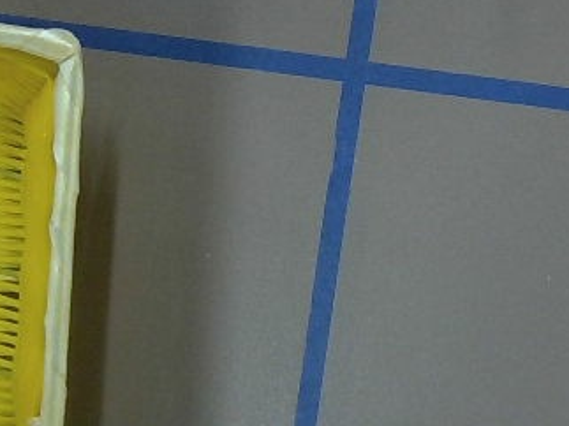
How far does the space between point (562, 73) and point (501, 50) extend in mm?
29

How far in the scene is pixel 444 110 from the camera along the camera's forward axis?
360 mm

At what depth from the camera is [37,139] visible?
0.317 metres

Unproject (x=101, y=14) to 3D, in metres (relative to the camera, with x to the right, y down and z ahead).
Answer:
(-0.082, -0.088, 0.358)

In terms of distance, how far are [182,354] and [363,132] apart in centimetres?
13.2

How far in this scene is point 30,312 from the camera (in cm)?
33.6

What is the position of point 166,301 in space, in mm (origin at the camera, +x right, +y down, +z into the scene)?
(-54, 40, 378)

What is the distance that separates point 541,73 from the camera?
355 millimetres

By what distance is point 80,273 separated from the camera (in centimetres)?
37.7

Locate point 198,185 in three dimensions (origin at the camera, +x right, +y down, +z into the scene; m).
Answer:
(-0.039, -0.013, 0.369)

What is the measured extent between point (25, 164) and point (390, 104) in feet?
0.524

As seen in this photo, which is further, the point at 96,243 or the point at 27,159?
the point at 96,243

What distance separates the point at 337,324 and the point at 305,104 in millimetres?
102

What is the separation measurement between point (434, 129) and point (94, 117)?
153 mm

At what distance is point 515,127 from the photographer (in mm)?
360

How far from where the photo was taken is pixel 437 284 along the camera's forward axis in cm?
37.3

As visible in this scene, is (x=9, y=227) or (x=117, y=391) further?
(x=117, y=391)

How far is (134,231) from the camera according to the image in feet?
1.223

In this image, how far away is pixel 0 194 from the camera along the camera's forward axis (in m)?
0.359

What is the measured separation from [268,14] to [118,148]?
0.090 m
